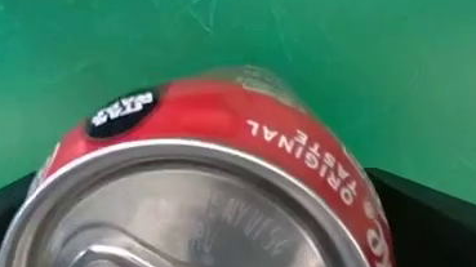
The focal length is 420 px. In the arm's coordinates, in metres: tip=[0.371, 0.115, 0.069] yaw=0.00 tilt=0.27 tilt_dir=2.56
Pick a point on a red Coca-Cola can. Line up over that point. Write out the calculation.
Red Coca-Cola can: pixel (199, 241)
Spot straight below the gripper: (218, 192)
Gap right in the image ≈ 0.002 m
Gap up in the image ≈ 0.007 m, after correcting for the viewing angle (in raw pixels, the point is below the landing spot)
Image right, in the arm's axes = (cos(yaw), sin(yaw)) = (cos(0.00), sin(0.00)) = (1.000, 0.000)
Image up, in the arm's axes = (-sin(yaw), cos(yaw)) = (0.000, 1.000)
Move = gap right × image right + gap up × image up = 0.002 × (1.000, 0.000) + 0.007 × (0.000, 1.000) = (0.002, 0.007) m
New position = tip + move = (0.371, 0.115) + (0.002, 0.007) = (0.373, 0.122) m
Distance to move = √(0.002² + 0.007²) = 0.007 m
Already lined up (within 0.02 m)? 0.007 < 0.02, so yes
